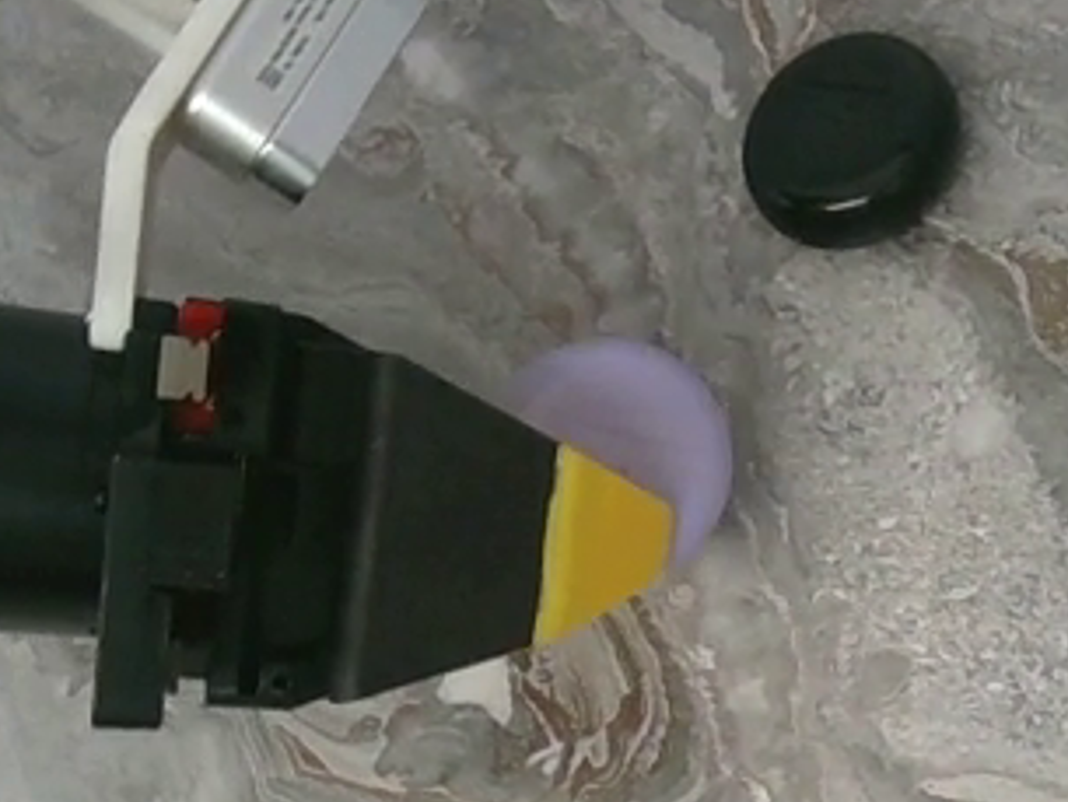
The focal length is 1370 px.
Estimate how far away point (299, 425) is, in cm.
21.3
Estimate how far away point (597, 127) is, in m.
0.35
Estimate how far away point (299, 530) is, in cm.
21.5
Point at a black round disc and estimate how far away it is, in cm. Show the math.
Position in the image: (856, 131)
Opposite edges: (744, 140), (957, 140)
Size in the image = 957 - 744 = 213 px
True size ~ 4.8 cm
Distance = focal length * true size / size in the image = 1370 * 4.8 / 213 = 30.9 cm
